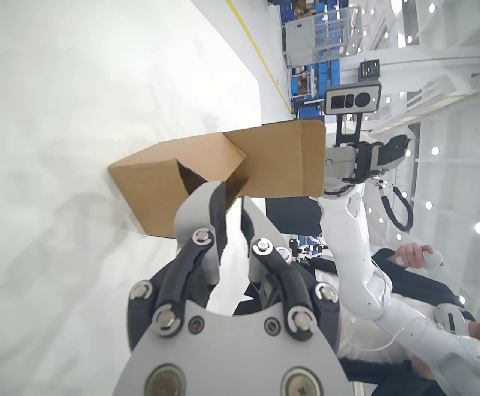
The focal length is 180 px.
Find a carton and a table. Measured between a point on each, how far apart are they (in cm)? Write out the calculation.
Carton: pixel (157, 186), depth ≈ 15.0 cm
Table: pixel (94, 93), depth ≈ 14.9 cm
Gap across the image ≈ 10.1 cm
Depth gap = 15.0 - 14.9 = 0.1 cm
Straight-line distance = √(gap across the image² + depth gap²) = √(10.1² + 0.1²) = 10.1 cm
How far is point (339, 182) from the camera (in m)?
0.23
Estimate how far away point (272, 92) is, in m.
3.73
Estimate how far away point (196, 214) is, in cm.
8.8
